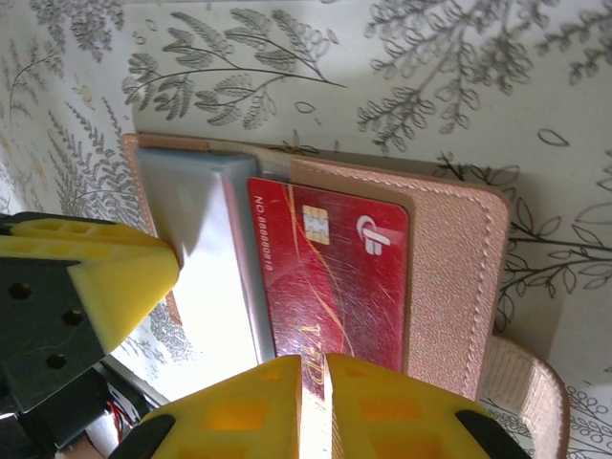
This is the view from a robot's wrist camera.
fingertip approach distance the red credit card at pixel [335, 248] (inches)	0.9
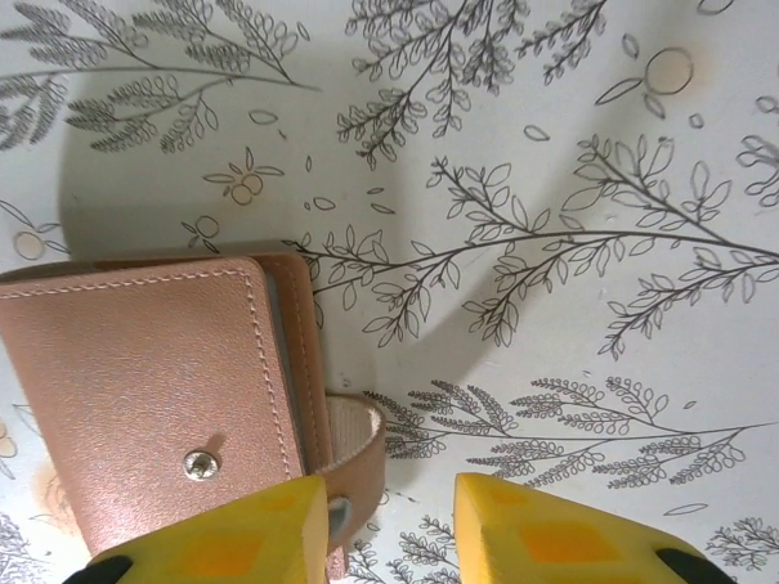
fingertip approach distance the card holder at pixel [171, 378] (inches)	1.3
